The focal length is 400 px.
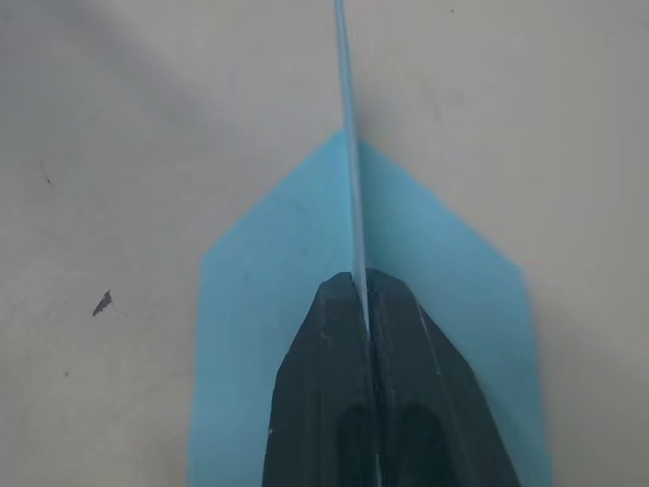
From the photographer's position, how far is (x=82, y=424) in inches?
3.92

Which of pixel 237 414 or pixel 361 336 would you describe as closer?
pixel 361 336

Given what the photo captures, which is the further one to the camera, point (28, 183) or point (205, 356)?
point (28, 183)

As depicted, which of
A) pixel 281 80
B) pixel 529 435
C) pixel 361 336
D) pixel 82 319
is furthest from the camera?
pixel 281 80

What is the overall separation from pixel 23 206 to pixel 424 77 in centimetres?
13.5

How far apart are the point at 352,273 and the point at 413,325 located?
0.033m

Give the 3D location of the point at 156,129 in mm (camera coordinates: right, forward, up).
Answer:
(-55, 129, 37)

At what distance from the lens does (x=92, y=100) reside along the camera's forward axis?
0.133 metres

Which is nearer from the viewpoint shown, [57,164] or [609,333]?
[609,333]

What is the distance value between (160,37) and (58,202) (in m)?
0.069

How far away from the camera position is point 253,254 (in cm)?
11.1

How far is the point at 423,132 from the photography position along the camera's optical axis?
0.412 feet

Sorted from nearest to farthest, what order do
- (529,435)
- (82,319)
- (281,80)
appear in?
(529,435) < (82,319) < (281,80)

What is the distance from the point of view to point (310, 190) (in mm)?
117

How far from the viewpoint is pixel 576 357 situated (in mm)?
97

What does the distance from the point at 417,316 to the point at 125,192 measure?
9.8cm

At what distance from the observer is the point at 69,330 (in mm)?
109

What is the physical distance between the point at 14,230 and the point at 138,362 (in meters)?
0.059

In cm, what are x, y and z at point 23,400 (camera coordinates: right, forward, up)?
(-7.8, 10.2, -4.1)

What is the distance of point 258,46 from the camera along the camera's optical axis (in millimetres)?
140

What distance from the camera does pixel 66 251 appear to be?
116 millimetres

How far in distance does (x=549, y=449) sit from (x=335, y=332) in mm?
60

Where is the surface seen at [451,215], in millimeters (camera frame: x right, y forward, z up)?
(36, 111, 8)
